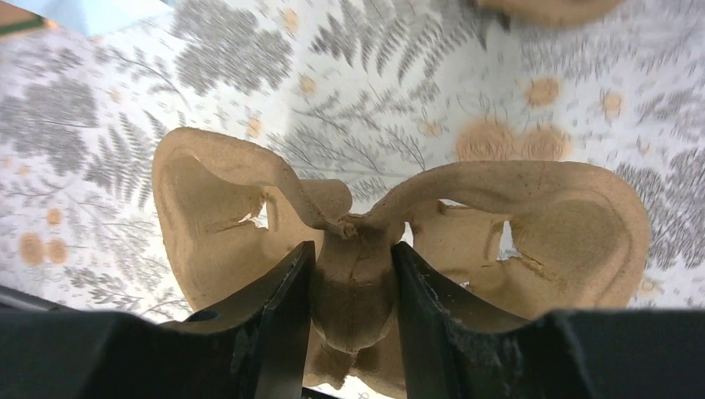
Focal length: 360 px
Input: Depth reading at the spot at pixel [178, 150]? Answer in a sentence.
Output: The distance from the camera to the spot at pixel [178, 150] is 14.6 centimeters.
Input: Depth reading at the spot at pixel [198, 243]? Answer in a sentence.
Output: The distance from the camera to the spot at pixel [198, 243] is 16.3 centimeters.
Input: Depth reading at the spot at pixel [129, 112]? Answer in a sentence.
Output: The distance from the camera to the spot at pixel [129, 112] is 36.1 centimeters.
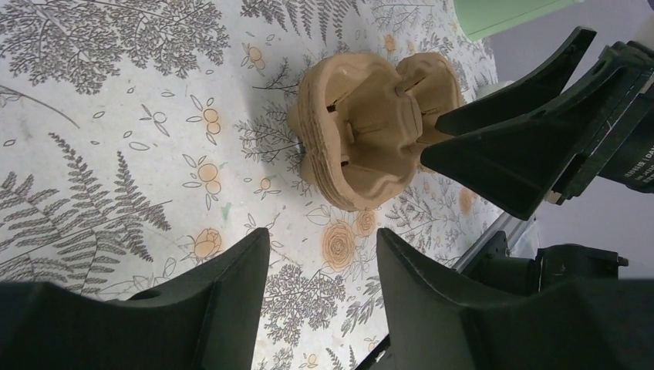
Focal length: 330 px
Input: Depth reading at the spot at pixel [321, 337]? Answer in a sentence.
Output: The distance from the camera to the spot at pixel [321, 337] is 26.3 centimeters.
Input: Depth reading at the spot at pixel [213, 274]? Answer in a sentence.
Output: The distance from the camera to the spot at pixel [213, 274] is 8.9 centimeters.
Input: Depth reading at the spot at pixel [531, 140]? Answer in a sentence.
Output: The distance from the camera to the spot at pixel [531, 140] is 19.7 centimeters.
